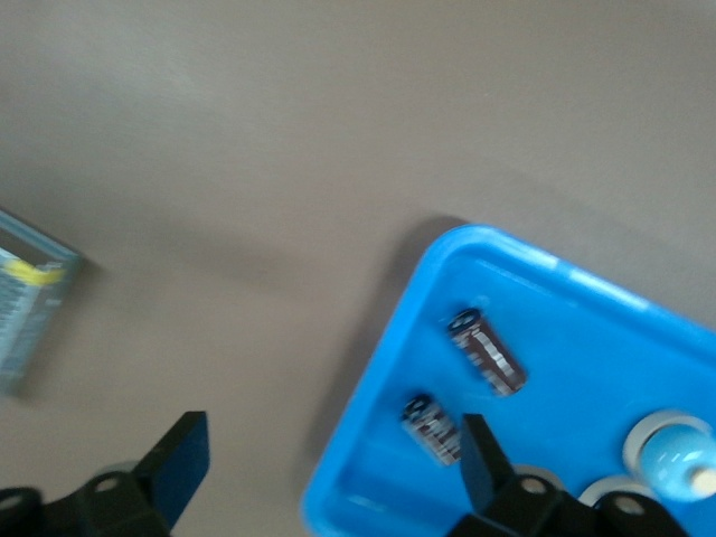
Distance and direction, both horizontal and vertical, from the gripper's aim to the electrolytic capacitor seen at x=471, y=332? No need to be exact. Right by 3 in, up by 0 in
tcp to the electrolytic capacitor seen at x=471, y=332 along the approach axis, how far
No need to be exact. 5 in
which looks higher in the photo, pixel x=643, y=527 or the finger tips The finger tips
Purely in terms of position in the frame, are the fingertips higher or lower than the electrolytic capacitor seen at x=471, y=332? Lower
